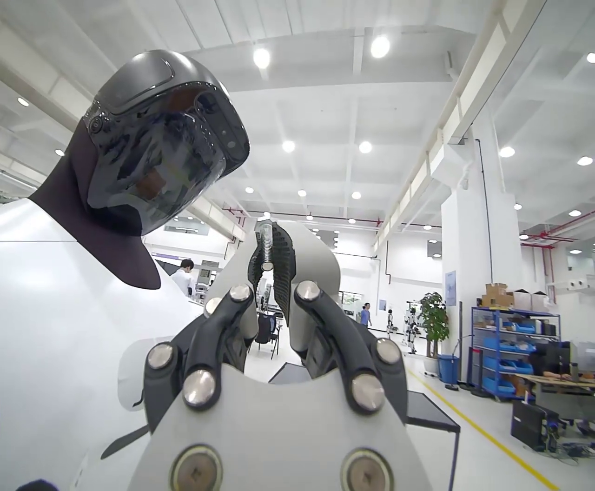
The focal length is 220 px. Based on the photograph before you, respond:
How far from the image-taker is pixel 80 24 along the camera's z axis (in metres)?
3.54

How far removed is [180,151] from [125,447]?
30.5 cm

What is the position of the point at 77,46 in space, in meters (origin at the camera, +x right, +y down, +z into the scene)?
(-3.924, -3.594, 3.800)

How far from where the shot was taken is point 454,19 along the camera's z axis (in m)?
2.91

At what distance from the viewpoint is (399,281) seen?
306.92 inches

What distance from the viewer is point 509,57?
275.7cm

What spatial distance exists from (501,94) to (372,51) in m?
2.53

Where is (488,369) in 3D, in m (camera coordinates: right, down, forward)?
(4.095, 2.674, 4.171)

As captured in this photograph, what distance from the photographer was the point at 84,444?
5.79 inches

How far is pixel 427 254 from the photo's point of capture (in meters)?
7.88

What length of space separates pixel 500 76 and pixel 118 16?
6241 mm

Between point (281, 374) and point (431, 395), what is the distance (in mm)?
4534

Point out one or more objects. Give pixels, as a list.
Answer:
- bolt (266, 248)

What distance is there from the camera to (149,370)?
66 millimetres

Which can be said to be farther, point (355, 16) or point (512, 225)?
point (512, 225)

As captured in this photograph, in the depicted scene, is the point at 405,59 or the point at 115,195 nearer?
the point at 115,195

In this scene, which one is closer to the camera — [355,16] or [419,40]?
[355,16]

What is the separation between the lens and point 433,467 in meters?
0.73
